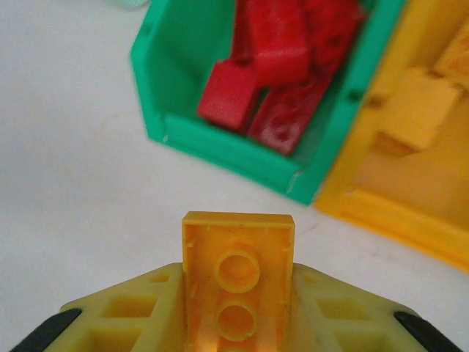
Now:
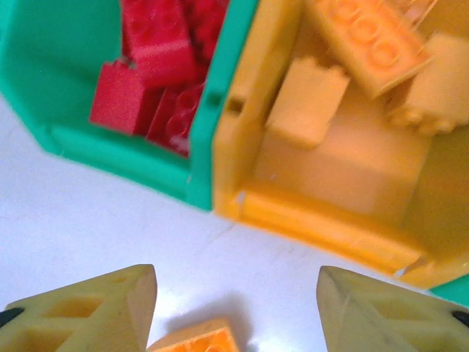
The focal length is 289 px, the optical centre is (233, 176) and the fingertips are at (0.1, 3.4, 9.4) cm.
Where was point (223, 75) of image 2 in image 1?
[365, 73]
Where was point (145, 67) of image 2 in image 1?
[262, 67]
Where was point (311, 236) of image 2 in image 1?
[413, 237]
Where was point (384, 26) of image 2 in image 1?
out of view
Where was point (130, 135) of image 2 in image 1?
[234, 129]
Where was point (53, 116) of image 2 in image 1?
[169, 106]
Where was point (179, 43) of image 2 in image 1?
[298, 48]
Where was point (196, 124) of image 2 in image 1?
[334, 115]
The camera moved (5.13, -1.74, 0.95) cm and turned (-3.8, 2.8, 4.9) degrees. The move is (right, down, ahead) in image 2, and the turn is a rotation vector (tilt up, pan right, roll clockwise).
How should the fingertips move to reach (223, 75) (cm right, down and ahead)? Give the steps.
Same point in image 1: (365, 73)
Lens distortion: small
Without the rotation = (365, 73) rotated by (3.8, -2.8, -4.9) degrees = (342, 43)
Shift in x = 342 - 223 = 119 px
Pixels from centre = 342 - 233 = 109 px
Depth = (focal length * move right - pixels from centre * move ahead) / shift = (289 * 5.13 - 109 * 0.95) / 119 = (1482.57 - 103.55) / 119 = 1379.02 / 119 = 11.6 cm
Right of the camera = (x - centre x) * depth / focal length = (223 - 233) * 11.6 / 289 = -0.4 cm
Down from the camera = (y - centre y) * depth / focal length = (75 - 176) * 11.6 / 289 = -4.1 cm
From the fingertips = (right, down, depth) - fingertips = (-0.4, -4.1, 11.6) - (0.1, 3.4, 9.4) = (-0.5, -7.5, 2.2) cm
Would closing now pinch that exact spot? no
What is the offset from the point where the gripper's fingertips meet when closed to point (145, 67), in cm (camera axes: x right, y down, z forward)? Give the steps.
Same point in image 1: (262, 67)
Lens distortion: small
Without the rotation = (262, 67) rotated by (3.8, -2.8, -4.9) degrees = (238, 43)
Shift in x = 238 - 145 = 93 px
Pixels from centre = 238 - 233 = 5 px
Depth = (focal length * move right - pixels from centre * move ahead) / shift = (289 * 5.13 - 5 * 0.95) / 93 = (1482.57 - 4.75) / 93 = 1477.82 / 93 = 15.9 cm
Right of the camera = (x - centre x) * depth / focal length = (145 - 233) * 15.9 / 289 = -4.8 cm
Down from the camera = (y - centre y) * depth / focal length = (67 - 176) * 15.9 / 289 = -6.0 cm
From the fingertips = (right, down, depth) - fingertips = (-4.8, -6.0, 15.9) - (0.1, 3.4, 9.4) = (-4.9, -9.4, 6.5) cm
Would closing now pinch that exact spot? no
